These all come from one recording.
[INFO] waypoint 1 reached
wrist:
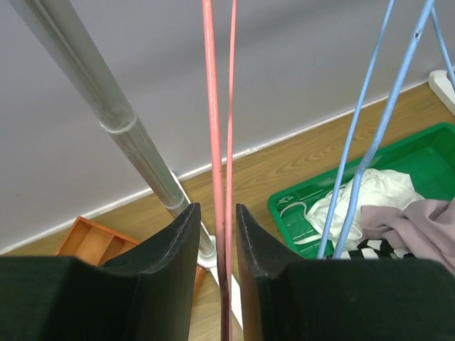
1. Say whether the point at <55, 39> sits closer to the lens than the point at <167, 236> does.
No
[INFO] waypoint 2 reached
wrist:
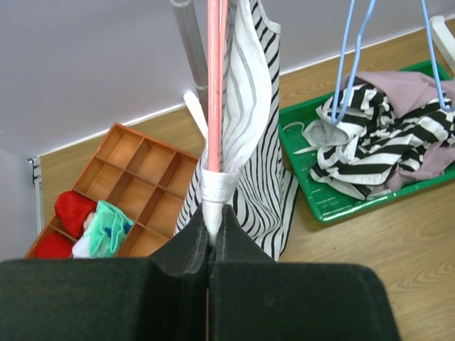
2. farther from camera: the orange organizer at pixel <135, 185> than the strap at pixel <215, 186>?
Yes
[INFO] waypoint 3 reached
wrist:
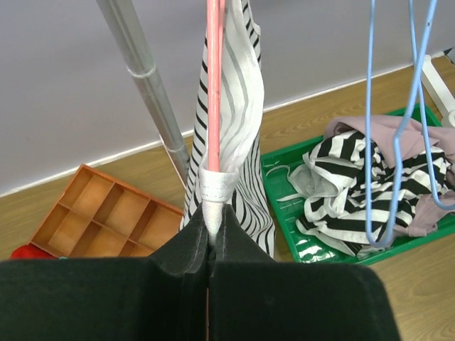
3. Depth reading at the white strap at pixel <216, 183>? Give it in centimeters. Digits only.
10.6
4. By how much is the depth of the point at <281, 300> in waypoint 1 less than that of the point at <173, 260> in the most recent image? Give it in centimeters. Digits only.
3.2
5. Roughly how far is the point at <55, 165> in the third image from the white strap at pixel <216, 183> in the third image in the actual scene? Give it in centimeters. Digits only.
61.5
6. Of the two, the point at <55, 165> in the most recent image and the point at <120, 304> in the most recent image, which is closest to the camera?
point at <120, 304> in the most recent image
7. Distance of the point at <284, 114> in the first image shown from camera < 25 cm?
No
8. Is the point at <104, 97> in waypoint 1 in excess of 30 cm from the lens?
No
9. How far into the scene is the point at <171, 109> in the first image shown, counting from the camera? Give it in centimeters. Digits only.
43.8
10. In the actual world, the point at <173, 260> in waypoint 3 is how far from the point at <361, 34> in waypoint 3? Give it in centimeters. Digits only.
61.8
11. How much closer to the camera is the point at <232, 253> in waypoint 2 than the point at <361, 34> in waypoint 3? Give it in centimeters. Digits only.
46.0
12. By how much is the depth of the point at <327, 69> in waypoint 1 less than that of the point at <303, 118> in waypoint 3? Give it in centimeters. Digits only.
14.1
